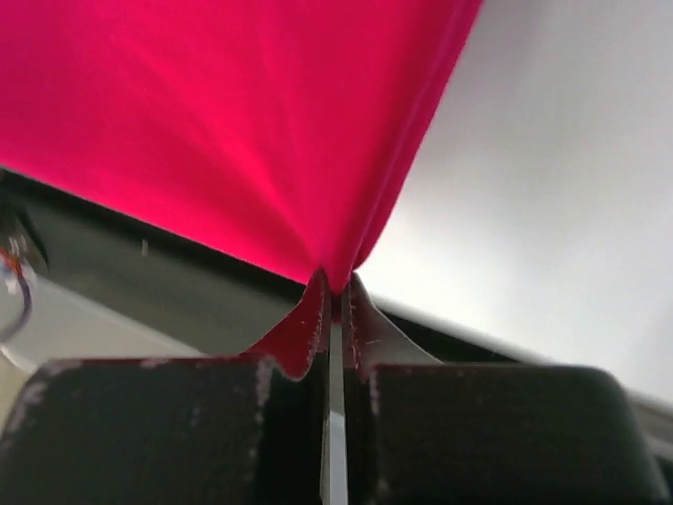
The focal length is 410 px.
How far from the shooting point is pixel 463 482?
29mm

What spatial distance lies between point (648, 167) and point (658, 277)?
46 mm

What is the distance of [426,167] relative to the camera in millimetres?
164

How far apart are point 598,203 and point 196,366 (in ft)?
0.507

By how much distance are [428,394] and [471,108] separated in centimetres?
13.3

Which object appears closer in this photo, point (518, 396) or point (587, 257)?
point (518, 396)

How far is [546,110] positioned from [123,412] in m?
0.146

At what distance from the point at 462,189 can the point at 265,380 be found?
5.71 inches

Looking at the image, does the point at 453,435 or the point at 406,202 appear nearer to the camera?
the point at 453,435

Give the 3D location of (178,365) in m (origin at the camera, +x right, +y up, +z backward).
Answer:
(-0.014, -0.010, -0.035)

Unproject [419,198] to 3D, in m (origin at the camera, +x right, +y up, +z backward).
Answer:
(0.033, 0.024, -0.174)

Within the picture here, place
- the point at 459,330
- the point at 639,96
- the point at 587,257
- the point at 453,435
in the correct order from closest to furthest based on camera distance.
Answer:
the point at 453,435 → the point at 639,96 → the point at 587,257 → the point at 459,330

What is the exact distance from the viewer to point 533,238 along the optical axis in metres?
0.164

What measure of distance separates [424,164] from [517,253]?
0.179ft

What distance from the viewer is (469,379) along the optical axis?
0.111 ft

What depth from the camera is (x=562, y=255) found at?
16.4 centimetres

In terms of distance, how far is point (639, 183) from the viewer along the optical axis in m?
0.136

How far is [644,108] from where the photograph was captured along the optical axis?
12.3 cm

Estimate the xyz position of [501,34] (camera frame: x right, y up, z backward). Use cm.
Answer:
(4.9, 6.9, -12.6)

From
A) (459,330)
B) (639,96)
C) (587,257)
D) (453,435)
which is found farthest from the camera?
(459,330)

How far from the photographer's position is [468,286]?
193mm

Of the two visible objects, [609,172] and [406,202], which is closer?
[609,172]

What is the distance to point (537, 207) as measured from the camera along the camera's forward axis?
156 mm
